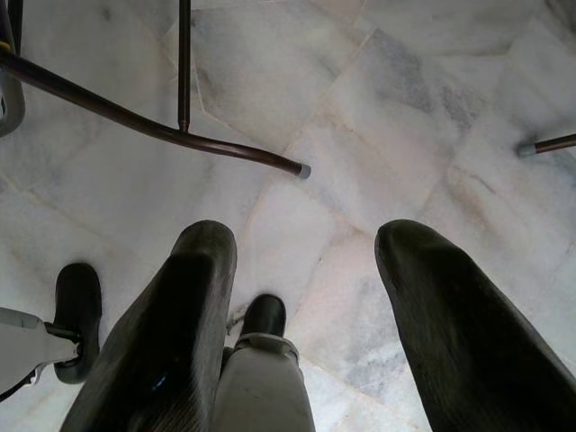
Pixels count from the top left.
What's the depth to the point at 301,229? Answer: 65.7 cm or so.
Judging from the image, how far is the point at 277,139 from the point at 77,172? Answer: About 36.6 cm apart.
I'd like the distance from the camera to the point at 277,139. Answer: Close to 67.8 cm.
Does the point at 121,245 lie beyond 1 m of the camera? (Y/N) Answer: N
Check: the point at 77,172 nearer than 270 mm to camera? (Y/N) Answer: N
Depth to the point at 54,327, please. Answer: I'd say 56.0 cm.
